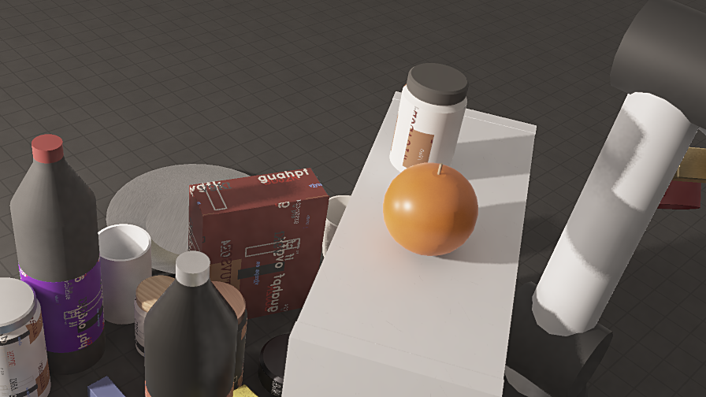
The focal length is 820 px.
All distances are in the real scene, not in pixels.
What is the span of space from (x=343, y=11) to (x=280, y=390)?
1.149 metres

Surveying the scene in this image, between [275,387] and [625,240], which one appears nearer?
[625,240]

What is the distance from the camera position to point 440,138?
757 mm

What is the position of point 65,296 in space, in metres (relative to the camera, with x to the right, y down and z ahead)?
(-0.323, 0.110, 0.920)

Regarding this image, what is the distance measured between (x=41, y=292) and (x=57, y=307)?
0.027m

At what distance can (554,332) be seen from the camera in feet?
3.167

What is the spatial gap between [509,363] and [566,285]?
13.1cm

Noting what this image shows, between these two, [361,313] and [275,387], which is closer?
[361,313]

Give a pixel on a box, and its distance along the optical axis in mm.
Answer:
[261, 235], 1025 mm

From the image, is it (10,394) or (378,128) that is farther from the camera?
(378,128)

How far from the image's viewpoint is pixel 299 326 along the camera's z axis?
61.9cm

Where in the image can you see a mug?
[124,271]

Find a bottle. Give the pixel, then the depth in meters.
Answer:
(61,257), 0.884 meters

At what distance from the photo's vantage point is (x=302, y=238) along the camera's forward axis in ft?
3.467

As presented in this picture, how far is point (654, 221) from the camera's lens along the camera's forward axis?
1420 mm

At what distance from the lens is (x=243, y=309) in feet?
3.052

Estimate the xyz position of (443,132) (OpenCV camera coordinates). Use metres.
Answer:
(0.083, -0.060, 0.754)

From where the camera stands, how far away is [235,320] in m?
0.781

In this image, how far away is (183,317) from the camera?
0.738 meters

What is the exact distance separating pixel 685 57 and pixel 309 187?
18.24 inches
